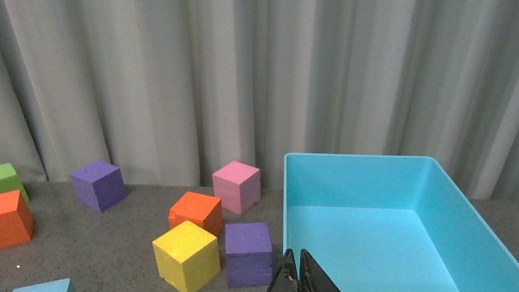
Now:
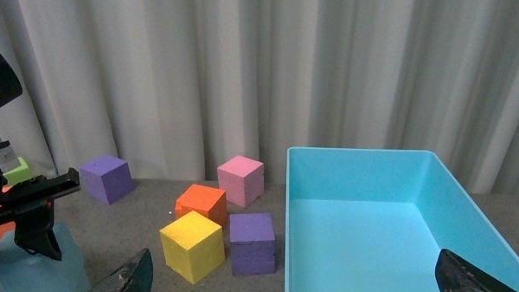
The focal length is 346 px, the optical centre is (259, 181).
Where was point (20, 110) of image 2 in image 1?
[8, 114]
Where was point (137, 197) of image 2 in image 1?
[129, 204]
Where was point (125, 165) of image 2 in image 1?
[118, 171]
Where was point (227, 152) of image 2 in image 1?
[222, 158]
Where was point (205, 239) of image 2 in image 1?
[200, 251]
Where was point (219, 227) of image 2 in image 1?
[214, 238]
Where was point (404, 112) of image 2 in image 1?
[403, 116]
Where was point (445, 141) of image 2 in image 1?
[444, 146]
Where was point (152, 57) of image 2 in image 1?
[145, 60]
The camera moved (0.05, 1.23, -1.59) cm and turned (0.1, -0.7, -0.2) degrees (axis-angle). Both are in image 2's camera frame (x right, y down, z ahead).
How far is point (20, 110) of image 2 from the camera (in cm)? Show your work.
Same point in image 1: (8, 114)
Lens distortion: small
With the camera's turn undone = (8, 114) rotated by (-0.1, 0.7, 0.2) degrees = (15, 114)
Parallax in x = 15 − 20 = -5 px, too small to triangulate
Depth ≈ 63.0 cm
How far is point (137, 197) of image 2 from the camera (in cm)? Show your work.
Same point in image 1: (129, 204)
Lens distortion: small
With the camera's turn undone = (129, 204) rotated by (-0.1, 0.7, 0.2) degrees = (134, 204)
Parallax in y = 204 − 197 = 7 px, too small to triangulate
Depth ≈ 63.8 cm
